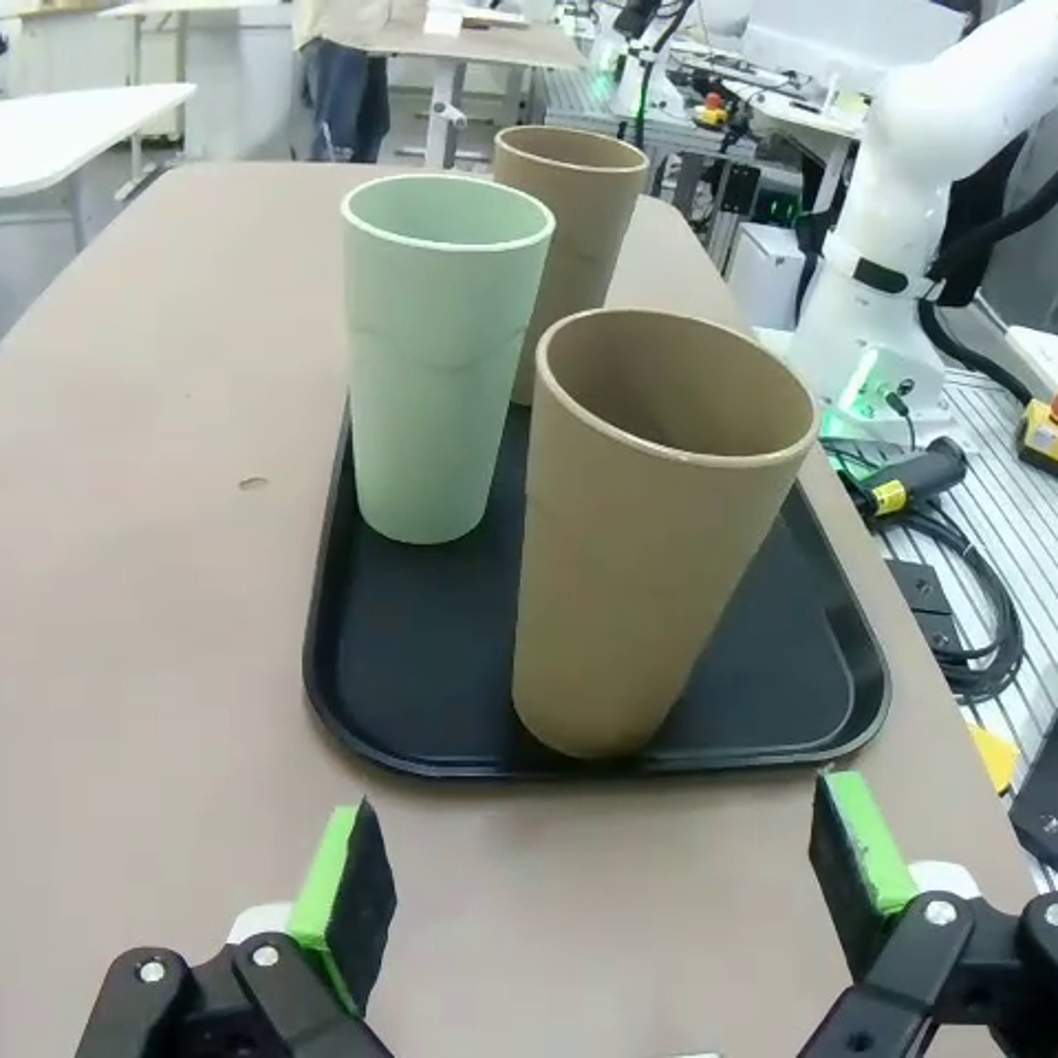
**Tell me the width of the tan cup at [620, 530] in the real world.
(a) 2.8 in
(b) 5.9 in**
(a) 2.8 in

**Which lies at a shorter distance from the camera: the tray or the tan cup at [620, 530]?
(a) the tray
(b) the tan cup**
(b) the tan cup

